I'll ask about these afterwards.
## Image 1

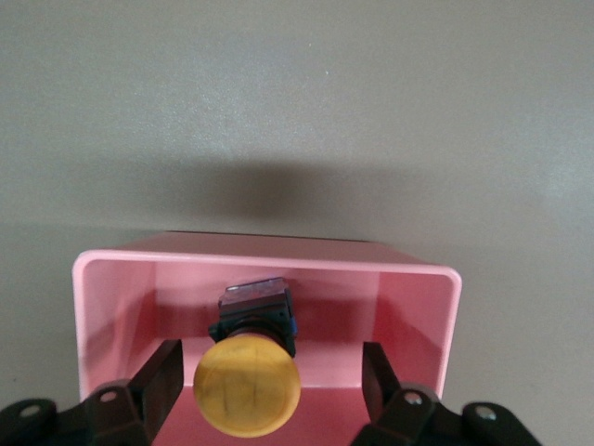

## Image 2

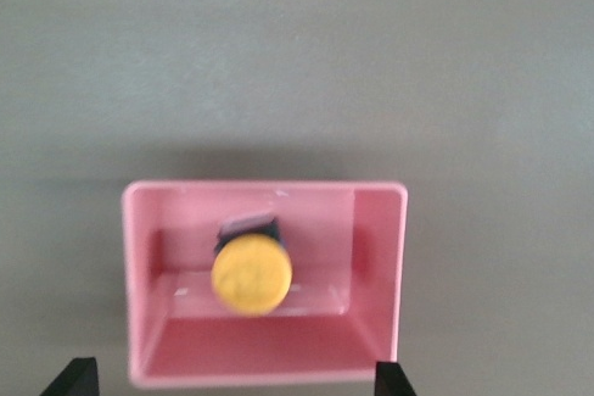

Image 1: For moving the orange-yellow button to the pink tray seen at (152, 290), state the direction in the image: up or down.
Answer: up
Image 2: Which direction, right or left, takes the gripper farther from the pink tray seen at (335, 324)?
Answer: left
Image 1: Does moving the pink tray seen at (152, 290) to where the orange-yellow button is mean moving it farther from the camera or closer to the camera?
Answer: closer
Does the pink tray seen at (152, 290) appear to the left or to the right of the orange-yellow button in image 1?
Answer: left
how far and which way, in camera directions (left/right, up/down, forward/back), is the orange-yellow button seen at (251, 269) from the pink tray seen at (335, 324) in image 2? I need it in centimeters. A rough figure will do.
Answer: left 5 centimetres / up 5 centimetres / back 8 centimetres
